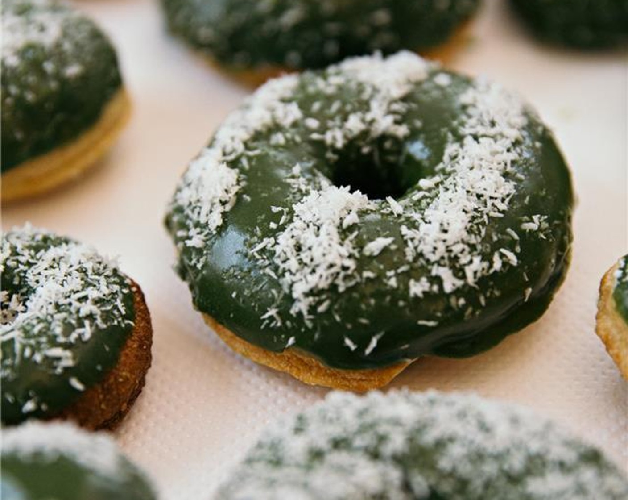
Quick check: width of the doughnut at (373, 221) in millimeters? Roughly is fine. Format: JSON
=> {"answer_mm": 82}
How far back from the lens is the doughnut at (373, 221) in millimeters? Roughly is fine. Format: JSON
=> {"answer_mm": 282}
